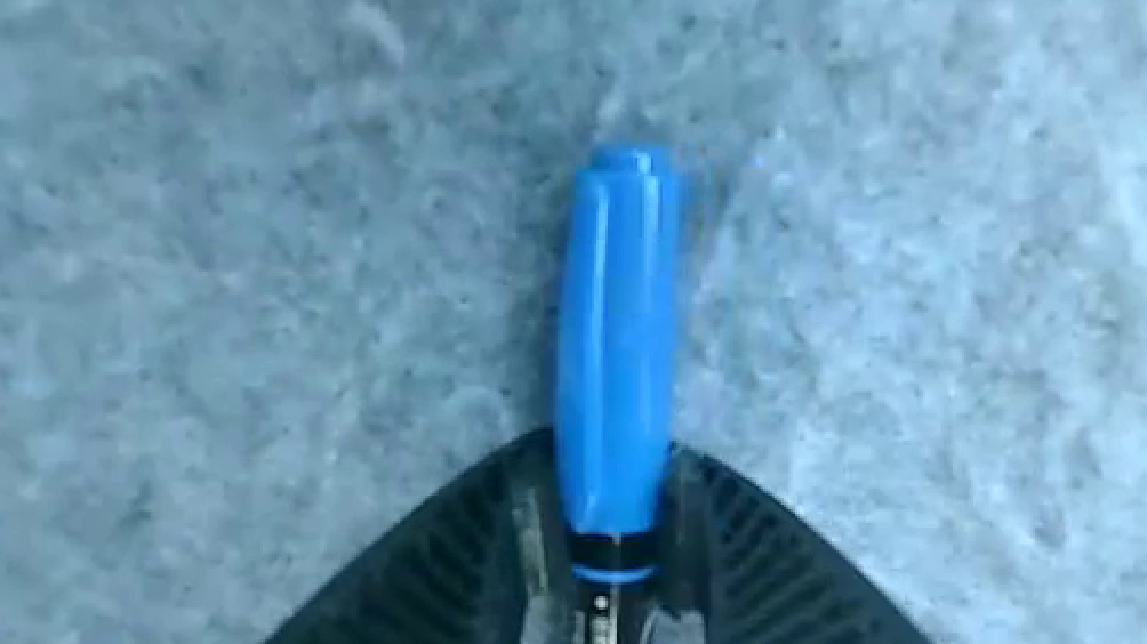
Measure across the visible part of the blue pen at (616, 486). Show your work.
Actual span ≈ 1.1 cm
Edge pixels: (560, 484), (660, 488)
Span in pixels = √((660 − 560)² + (488 − 484)²) = 100 px
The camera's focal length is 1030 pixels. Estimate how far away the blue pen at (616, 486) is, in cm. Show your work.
Distance = focal length × actual span / span in pixels = 1030 × 1.1 / 100 = 11.3 cm
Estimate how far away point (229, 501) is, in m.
0.120
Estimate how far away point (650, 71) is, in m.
0.112
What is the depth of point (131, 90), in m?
0.111
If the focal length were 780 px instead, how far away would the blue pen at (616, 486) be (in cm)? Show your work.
Distance = focal length × actual span / span in pixels = 780 × 1.1 / 100 = 8.6 cm
